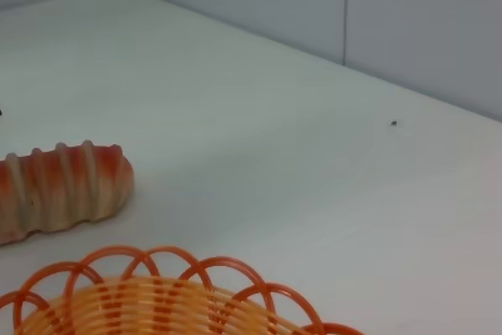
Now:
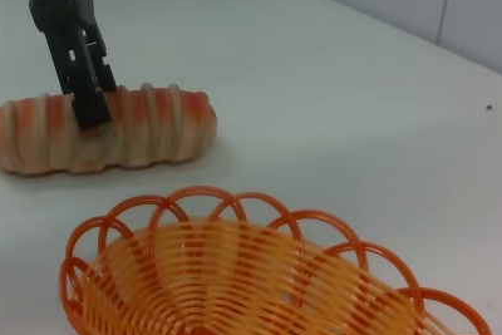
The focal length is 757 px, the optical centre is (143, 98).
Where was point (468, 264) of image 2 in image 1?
[380, 284]
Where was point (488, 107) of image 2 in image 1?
[393, 122]
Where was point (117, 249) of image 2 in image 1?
[33, 322]
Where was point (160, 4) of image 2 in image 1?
[77, 53]
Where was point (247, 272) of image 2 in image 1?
[165, 327]
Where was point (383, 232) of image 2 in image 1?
[299, 263]
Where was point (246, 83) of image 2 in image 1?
[164, 126]
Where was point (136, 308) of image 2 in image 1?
out of view
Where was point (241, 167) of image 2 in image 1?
[161, 214]
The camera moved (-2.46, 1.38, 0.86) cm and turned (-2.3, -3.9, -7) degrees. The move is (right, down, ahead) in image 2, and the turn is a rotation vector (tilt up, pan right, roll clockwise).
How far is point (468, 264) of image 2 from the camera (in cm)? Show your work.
In image 1: (380, 284)
Lens distortion: small
With the camera's turn undone = (380, 284) rotated by (2.3, 3.9, 7) degrees = (412, 287)
Parallax in x = 412 − 468 = -56 px
Pixels from centre = 412 − 143 = 269 px
Depth = (focal length × move right − pixels from centre × move ahead) ÷ parallax = (757 × (-2.46) − 269 × 0.86) ÷ (-56) = (-1862.22 − 231.34) ÷ (-56) = -2093.56 ÷ (-56) = 37.4 cm
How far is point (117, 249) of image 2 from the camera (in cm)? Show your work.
In image 1: (33, 322)
Lens distortion: small
With the camera's turn undone = (33, 322) rotated by (2.3, 3.9, 7) degrees = (62, 276)
Parallax in x = 62 − 117 = -55 px
Pixels from centre = 62 − 143 = -81 px
Depth = (focal length × move right − pixels from centre × move ahead) ÷ parallax = (757 × (-2.46) − (-81) × 0.86) ÷ (-55) = (-1862.22 − (-69.66)) ÷ (-55) = -1792.56 ÷ (-55) = 32.6 cm
